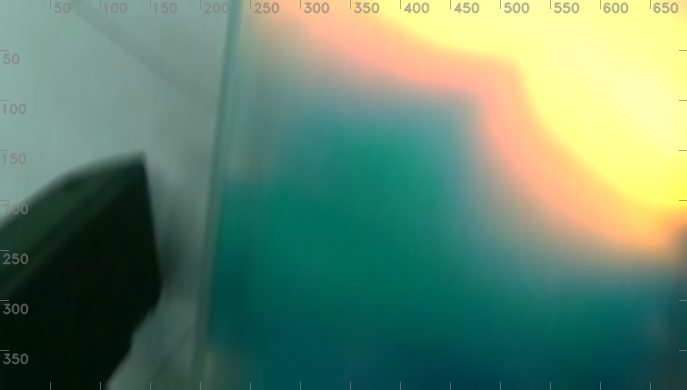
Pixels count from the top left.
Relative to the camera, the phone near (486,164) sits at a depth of 91 mm.
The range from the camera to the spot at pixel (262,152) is 95 mm.
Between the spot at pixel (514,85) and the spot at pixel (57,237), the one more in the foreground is the spot at pixel (57,237).
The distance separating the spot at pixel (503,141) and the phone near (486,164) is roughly 4 mm.
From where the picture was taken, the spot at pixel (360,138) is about 93 mm away.
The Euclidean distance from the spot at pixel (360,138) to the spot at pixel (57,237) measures 43 mm.
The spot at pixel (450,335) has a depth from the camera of 86 mm.
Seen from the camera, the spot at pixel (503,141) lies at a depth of 90 mm.
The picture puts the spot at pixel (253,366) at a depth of 90 mm.
